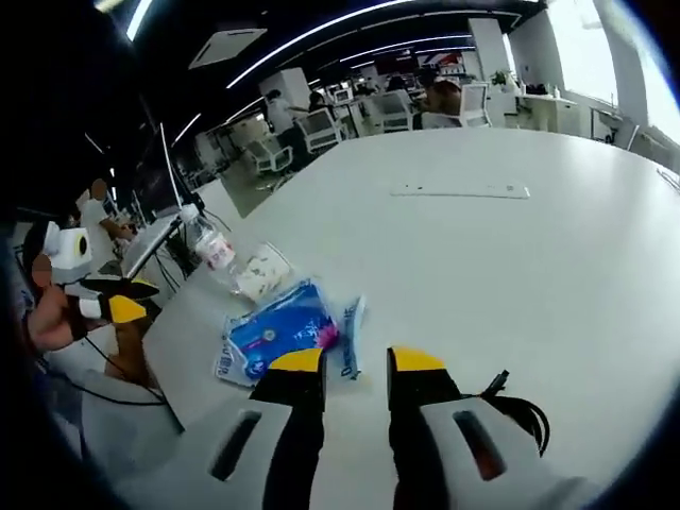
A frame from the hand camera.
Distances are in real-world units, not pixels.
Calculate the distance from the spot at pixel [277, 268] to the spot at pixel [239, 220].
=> 187cm
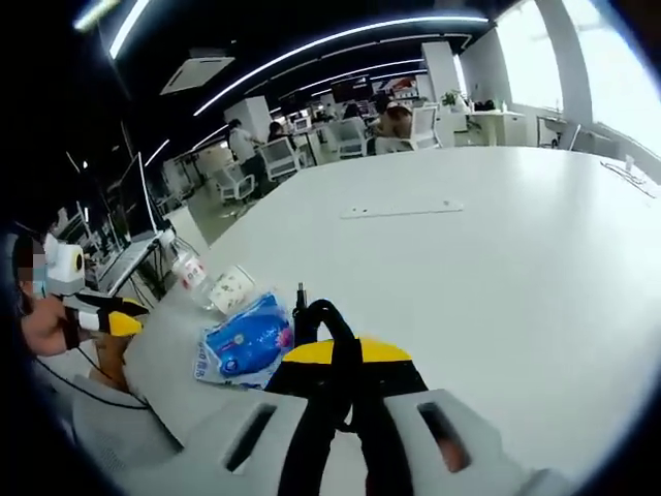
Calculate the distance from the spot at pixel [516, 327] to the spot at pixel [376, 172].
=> 69cm
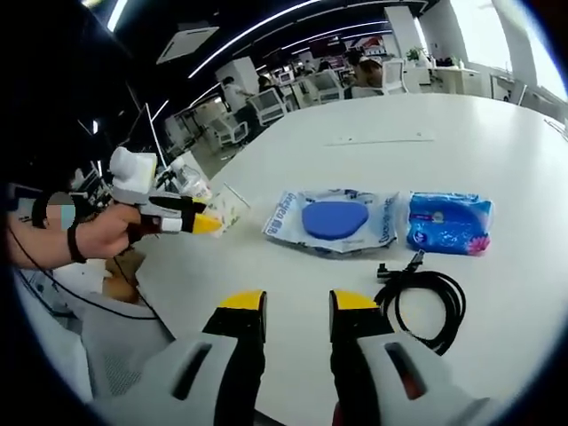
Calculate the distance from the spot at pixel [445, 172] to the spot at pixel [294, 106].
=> 341cm
